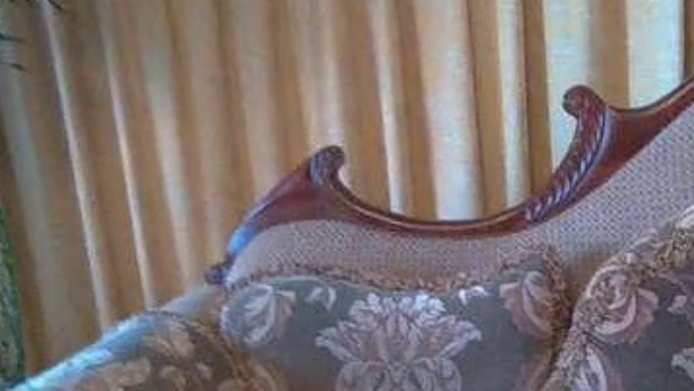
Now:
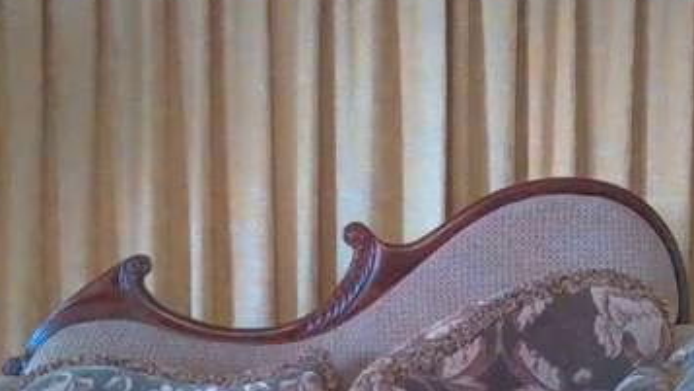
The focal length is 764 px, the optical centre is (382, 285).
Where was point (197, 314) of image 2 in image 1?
[397, 207]
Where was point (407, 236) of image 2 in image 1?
[638, 97]
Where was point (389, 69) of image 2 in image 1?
out of view
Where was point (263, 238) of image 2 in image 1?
[463, 110]
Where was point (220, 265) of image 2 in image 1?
[417, 145]
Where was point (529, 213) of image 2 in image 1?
out of view
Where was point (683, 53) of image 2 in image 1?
out of view
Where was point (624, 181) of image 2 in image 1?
out of view
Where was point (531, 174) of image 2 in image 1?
out of view
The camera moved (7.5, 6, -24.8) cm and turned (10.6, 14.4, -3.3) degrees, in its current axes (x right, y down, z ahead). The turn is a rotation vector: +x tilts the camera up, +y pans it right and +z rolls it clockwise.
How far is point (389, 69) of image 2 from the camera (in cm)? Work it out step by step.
In image 1: out of view, so can't triangulate
Depth ≈ 237.8 cm
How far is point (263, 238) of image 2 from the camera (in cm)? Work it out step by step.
In image 1: (463, 110)
Lens distortion: small
Corrected for the turn = (463, 110) rotated by (-10.6, -14.4, 3.3) degrees = (276, 254)
Disparity in y = 254 - 238 = 16 px
Pixels from centre = 254 - 285 = -31 px
Depth = (focal length * move down - pixels from centre * move ahead) / disparity = (764 * 6 - (-31) * (-24.8)) / 16 = (4584 - 768.8) / 16 = 3815.2 / 16 = 238.4 cm
